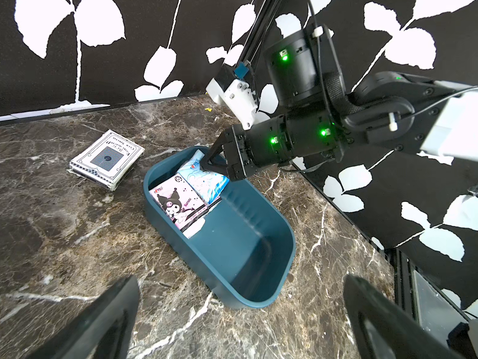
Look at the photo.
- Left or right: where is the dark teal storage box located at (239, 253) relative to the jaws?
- Left!
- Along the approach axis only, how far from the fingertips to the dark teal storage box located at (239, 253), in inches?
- Still 7.8 in.
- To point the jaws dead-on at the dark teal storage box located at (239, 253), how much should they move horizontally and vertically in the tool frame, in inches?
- You'd move 0.4 in left and 7.8 in down.
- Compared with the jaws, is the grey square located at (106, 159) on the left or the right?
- The grey square located at (106, 159)? left.
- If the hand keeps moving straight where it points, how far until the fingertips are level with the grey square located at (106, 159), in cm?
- About 23.4 cm along the axis.
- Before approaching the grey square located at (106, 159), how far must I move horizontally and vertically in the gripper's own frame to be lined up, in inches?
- It's 8.6 in left and 1.7 in down in the gripper's frame.
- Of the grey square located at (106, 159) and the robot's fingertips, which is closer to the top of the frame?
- The grey square located at (106, 159) is closer to the top edge than the robot's fingertips.
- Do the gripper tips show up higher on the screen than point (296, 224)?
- No.
